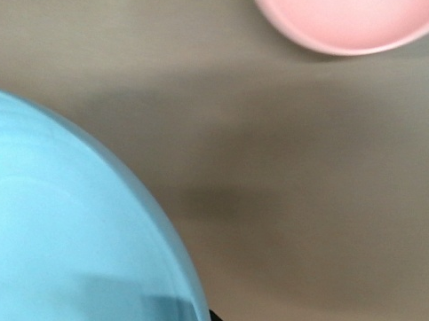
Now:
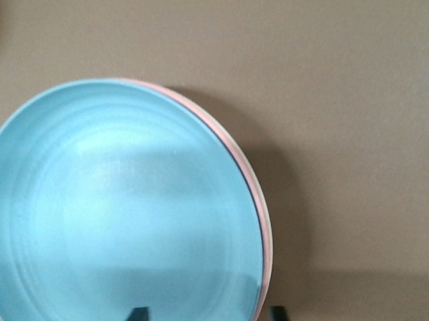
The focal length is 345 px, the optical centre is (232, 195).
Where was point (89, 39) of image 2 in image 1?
out of view
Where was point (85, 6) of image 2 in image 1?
out of view
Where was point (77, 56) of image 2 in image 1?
out of view
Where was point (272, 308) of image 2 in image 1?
on the gripper
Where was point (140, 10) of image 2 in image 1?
out of view
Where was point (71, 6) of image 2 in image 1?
out of view
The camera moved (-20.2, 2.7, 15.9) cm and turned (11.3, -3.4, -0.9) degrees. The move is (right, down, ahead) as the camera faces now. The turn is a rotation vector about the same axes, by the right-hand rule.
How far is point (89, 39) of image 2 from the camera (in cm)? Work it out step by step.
In image 1: out of view, so can't triangulate
Depth ≈ 23.1 cm
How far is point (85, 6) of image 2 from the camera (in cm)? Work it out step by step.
In image 1: out of view, so can't triangulate
Depth ≈ 22.7 cm
